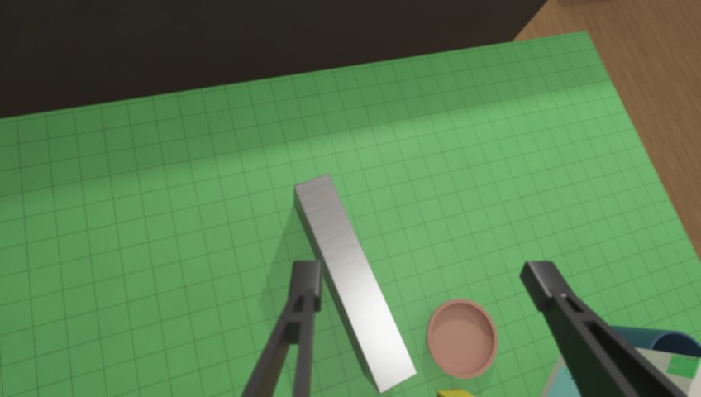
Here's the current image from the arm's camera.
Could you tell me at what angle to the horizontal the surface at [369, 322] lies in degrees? 0 degrees.
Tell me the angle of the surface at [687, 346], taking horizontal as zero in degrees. 90 degrees.
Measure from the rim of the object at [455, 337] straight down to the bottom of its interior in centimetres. 1.1cm.
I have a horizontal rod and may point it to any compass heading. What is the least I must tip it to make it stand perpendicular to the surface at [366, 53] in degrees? 0 degrees.
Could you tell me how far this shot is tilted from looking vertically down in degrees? 18 degrees.
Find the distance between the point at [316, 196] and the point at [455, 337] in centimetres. 20.7cm.
